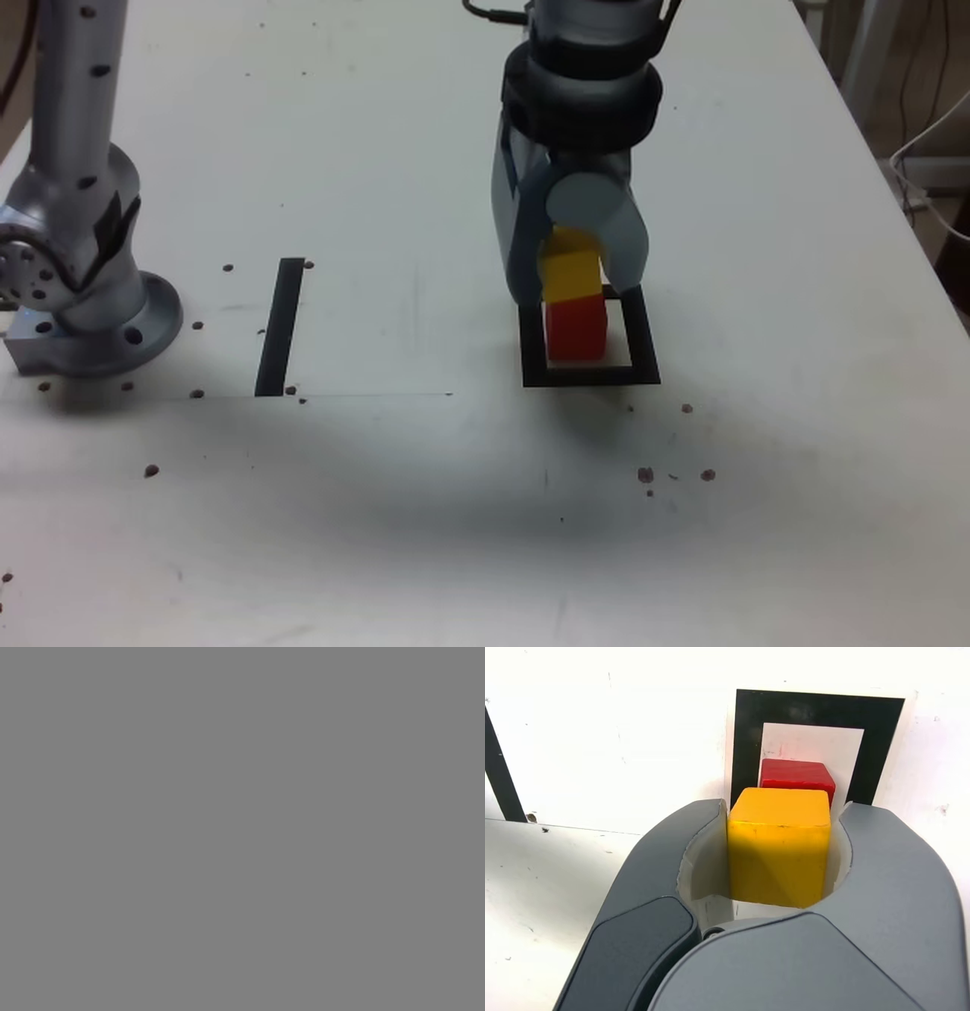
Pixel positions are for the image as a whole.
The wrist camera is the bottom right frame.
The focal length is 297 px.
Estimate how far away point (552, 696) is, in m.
0.191
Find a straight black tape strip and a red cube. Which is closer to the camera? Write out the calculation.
Straight black tape strip: at (502, 775), depth ≈ 22.5 cm
Red cube: at (797, 772), depth ≈ 17.0 cm
Comparison: 17.0 < 22.5
Answer: red cube
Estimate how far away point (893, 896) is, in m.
0.065
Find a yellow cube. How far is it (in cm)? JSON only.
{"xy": [779, 844], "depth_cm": 11.1}
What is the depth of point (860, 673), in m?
0.166
